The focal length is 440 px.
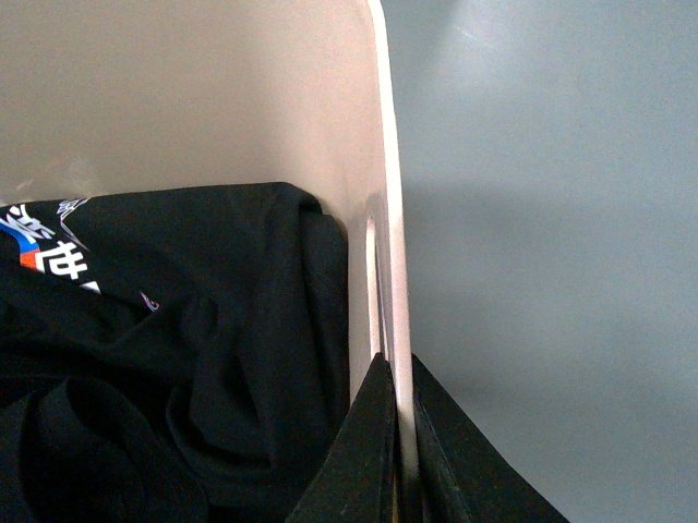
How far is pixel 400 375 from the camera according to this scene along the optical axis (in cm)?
8.0

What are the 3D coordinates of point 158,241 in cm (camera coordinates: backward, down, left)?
(-24.5, -1.4, 10.8)

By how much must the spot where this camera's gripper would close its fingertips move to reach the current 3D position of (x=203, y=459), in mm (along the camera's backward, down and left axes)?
(-104, 69, 77)

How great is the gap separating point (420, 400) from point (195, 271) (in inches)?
7.64

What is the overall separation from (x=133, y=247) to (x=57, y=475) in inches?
4.79

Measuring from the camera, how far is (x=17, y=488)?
19.7 cm

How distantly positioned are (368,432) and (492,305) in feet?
0.989

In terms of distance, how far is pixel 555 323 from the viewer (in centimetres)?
34.6

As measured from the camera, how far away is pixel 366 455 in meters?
0.067

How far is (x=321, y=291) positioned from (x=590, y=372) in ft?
0.794

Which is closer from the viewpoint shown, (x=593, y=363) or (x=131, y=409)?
(x=131, y=409)

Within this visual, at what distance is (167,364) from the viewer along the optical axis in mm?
245

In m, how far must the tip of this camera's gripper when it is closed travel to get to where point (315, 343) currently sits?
0.110

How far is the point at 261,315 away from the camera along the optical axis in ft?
0.675

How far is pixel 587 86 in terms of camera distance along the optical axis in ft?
1.370

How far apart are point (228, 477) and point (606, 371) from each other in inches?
11.24

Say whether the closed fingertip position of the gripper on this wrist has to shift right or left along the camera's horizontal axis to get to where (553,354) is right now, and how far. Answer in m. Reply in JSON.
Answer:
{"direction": "right", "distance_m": 0.151}

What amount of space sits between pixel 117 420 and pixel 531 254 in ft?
1.055

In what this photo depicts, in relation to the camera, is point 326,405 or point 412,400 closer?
point 412,400

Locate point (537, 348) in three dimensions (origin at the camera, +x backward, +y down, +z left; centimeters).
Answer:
(-34.0, 6.4, -14.7)

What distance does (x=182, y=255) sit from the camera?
244 mm

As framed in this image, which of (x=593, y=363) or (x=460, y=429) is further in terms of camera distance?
(x=593, y=363)

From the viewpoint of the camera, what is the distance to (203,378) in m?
0.220

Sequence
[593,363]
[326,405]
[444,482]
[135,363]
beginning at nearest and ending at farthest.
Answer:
1. [444,482]
2. [326,405]
3. [135,363]
4. [593,363]

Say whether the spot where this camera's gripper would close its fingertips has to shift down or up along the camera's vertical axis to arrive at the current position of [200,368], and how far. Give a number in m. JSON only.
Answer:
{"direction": "down", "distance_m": 0.031}

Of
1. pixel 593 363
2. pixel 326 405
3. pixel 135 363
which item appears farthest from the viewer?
pixel 593 363

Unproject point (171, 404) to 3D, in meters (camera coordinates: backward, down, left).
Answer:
(-0.224, 0.072, 0.092)
